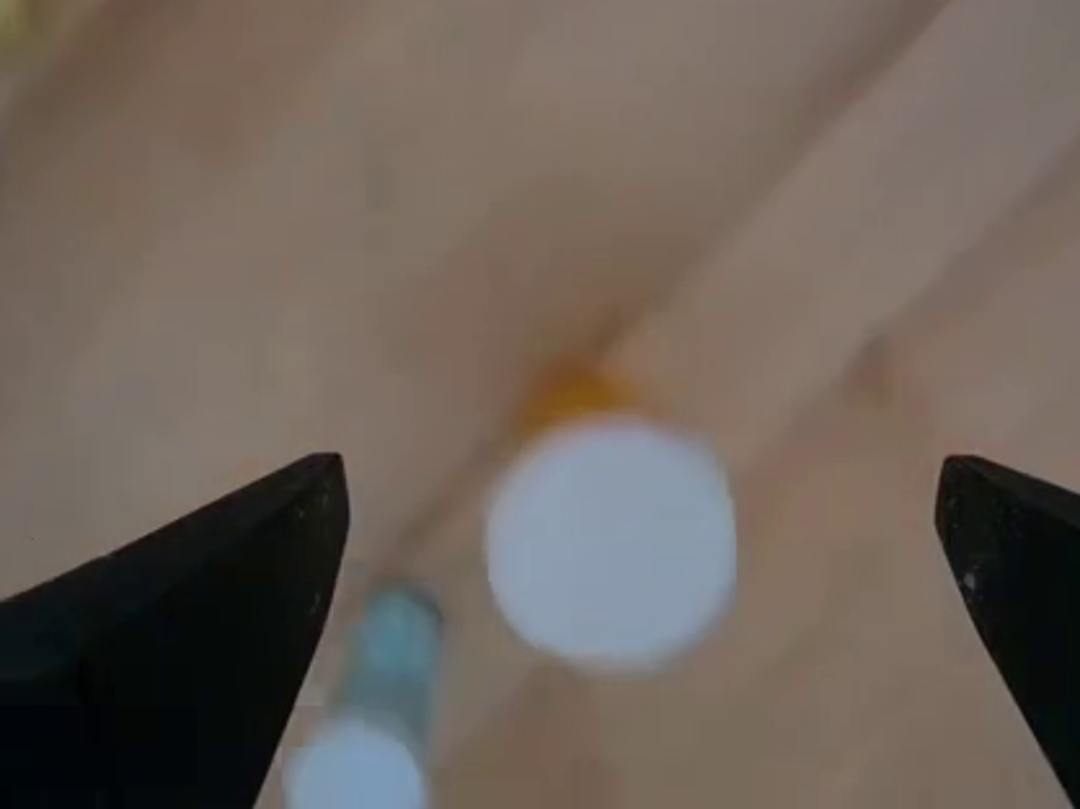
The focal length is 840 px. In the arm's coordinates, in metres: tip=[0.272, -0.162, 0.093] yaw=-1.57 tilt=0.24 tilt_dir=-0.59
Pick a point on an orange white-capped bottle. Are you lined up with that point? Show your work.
Orange white-capped bottle: at (611, 536)
Where the gripper would land: (600, 419)
Error right in the picture ≈ 0.002 m
Error up in the picture ≈ -0.021 m
Picture right, in the arm's axes = (cos(yaw), sin(yaw)) = (cos(-1.57), sin(-1.57)) = (0.001, -1.000)
Picture up, in the arm's axes = (-sin(yaw), cos(yaw)) = (1.000, 0.001)
Move = error right * picture right + error up * picture up = 0.002 * (0.001, -1.000) + (-0.021) * (1.000, 0.001) = (-0.021, -0.002) m
Goal = tip + move = (0.272, -0.162) + (-0.021, -0.002) = (0.251, -0.164) m
Length of the move = sqrt((-0.021)^2 + (-0.002)^2) = 0.021 m
Lined up (within 0.02 m)? 0.021 >= 0.02, so no
